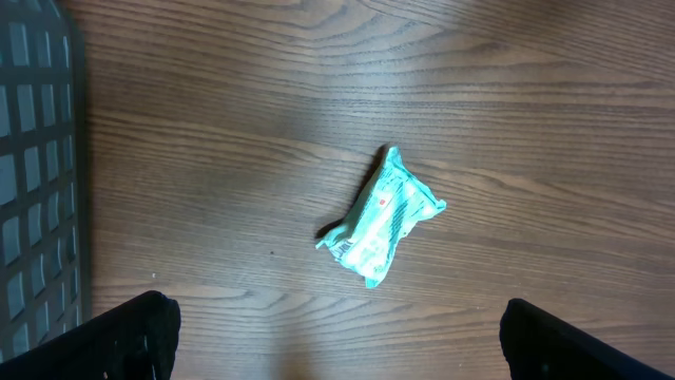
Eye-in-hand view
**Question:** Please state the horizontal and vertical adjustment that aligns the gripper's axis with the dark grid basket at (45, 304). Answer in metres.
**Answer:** Left by 0.203 m; down by 0.103 m.

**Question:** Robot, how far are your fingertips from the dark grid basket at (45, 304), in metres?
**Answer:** 0.251 m.

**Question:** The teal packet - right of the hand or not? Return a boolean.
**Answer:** True

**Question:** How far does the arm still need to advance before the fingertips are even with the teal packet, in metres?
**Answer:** 0.205 m.

